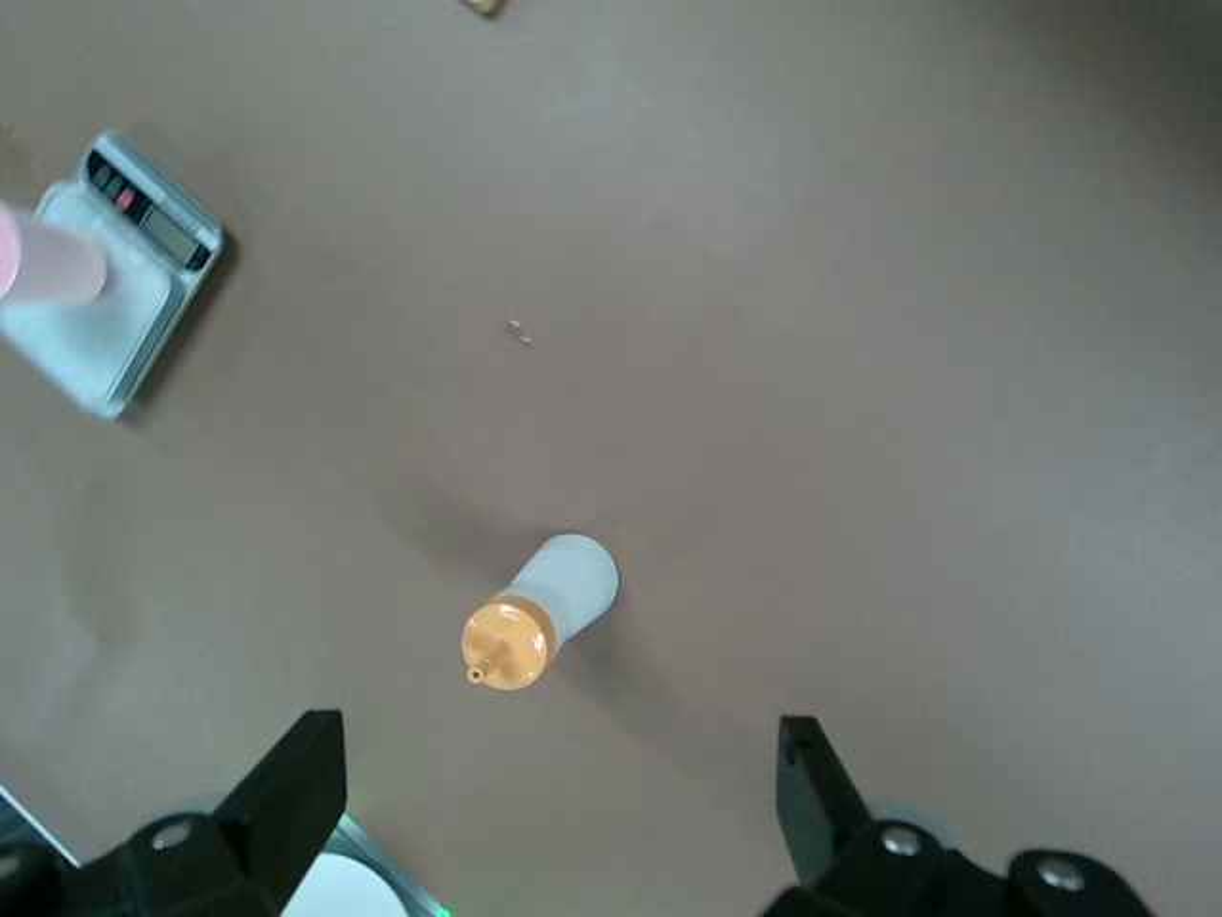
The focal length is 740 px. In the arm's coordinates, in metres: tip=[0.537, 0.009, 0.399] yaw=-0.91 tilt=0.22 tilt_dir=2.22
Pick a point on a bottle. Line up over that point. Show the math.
Bottle: at (566, 583)
Going straight down, the gripper lands at: (713, 481)
Offset right in the image ≈ -0.092 m
Offset up in the image ≈ -0.059 m
Image right, in the arm's axes = (cos(yaw), sin(yaw)) = (cos(-0.91), sin(-0.91)) = (0.614, -0.790)
Image up, in the arm's axes = (-sin(yaw), cos(yaw)) = (0.790, 0.614)
Move = offset right × image right + offset up × image up = -0.092 × (0.614, -0.790) + (-0.059) × (0.790, 0.614) = (-0.103, 0.036) m
Target = tip + move = (0.537, 0.009) + (-0.103, 0.036) = (0.434, 0.045) m
Distance to move = √((-0.103)² + 0.036²) = 0.109 m
Lined up already (within 0.02 m)? 0.109 ≥ 0.02, so no
